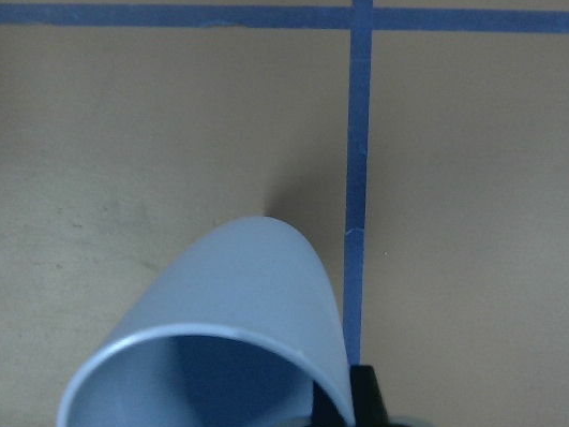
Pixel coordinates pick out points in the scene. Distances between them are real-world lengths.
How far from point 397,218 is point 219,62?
115mm

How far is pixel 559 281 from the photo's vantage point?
0.251 m

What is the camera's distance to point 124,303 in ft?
0.886

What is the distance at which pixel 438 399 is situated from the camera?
271 mm

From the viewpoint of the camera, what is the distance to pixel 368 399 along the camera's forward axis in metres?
0.133

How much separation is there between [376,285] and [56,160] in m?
0.174

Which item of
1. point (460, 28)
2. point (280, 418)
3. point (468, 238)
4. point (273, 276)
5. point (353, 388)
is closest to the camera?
point (353, 388)

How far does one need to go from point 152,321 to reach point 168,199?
0.132m

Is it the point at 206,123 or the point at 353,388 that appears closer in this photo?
the point at 353,388

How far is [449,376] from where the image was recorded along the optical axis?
0.268 meters

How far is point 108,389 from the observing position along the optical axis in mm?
158

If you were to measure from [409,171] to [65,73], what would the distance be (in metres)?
0.173

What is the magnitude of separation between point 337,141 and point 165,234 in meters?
0.100

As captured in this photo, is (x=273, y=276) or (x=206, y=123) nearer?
(x=273, y=276)

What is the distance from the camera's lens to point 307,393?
0.621 feet

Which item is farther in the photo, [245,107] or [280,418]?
[245,107]

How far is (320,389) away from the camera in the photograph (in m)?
0.136

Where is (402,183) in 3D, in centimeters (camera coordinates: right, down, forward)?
(5.9, -1.5, 24.6)

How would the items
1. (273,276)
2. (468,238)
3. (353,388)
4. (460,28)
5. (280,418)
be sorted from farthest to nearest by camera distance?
(468,238), (460,28), (280,418), (273,276), (353,388)

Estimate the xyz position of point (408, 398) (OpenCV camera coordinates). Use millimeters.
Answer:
(69, 102, 272)

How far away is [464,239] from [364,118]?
8.0 centimetres

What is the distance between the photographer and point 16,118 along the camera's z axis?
0.251 metres

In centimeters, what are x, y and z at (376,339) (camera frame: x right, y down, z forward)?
(5.0, 6.8, 26.6)
